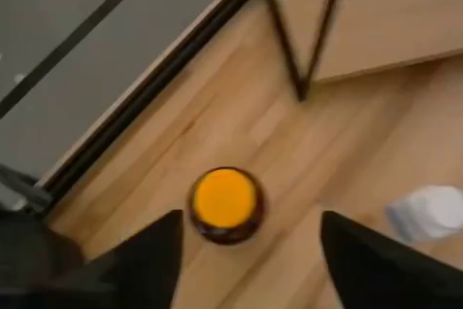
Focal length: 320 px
quick check: the yellow cap left or right of the tool tip
Options: right | left
=> left
how far forward must the claw go to be level with the yellow cap
Options: 7.1 centimetres | 12.7 centimetres
=> 12.7 centimetres
